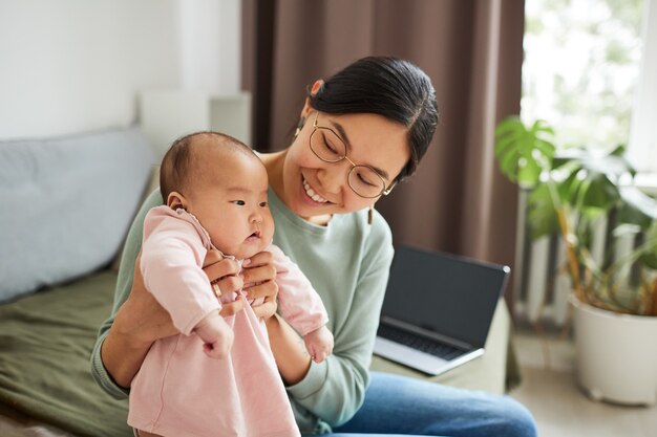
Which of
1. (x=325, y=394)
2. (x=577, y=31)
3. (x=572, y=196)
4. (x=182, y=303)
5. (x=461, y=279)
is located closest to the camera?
(x=182, y=303)

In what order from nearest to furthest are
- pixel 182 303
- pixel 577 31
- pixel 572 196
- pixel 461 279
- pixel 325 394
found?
pixel 182 303
pixel 325 394
pixel 461 279
pixel 572 196
pixel 577 31

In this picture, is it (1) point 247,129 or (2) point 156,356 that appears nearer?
(2) point 156,356

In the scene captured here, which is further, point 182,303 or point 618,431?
point 618,431

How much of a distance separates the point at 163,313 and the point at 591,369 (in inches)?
80.5

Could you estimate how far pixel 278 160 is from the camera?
1.26 meters

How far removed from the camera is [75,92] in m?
2.37

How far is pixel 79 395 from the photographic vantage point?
1391 mm

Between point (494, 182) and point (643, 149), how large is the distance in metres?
0.67

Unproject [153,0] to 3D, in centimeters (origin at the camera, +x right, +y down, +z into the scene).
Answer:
(-69, -87, 272)

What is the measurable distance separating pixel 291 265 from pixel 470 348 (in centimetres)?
101

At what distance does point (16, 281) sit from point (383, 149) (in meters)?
1.25

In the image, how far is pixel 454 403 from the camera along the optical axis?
138 centimetres

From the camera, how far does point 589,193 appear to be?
7.64 feet

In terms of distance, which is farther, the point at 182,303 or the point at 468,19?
the point at 468,19

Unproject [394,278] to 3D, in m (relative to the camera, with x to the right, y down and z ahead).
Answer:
(0.21, 0.19, 2.20)

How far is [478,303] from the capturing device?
198cm

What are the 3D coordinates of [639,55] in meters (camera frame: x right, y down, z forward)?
(1.30, -0.69, 2.88)

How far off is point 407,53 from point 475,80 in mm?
297

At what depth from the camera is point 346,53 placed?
8.95 feet

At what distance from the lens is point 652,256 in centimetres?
241

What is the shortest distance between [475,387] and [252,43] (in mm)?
1794

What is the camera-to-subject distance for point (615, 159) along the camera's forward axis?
240 centimetres
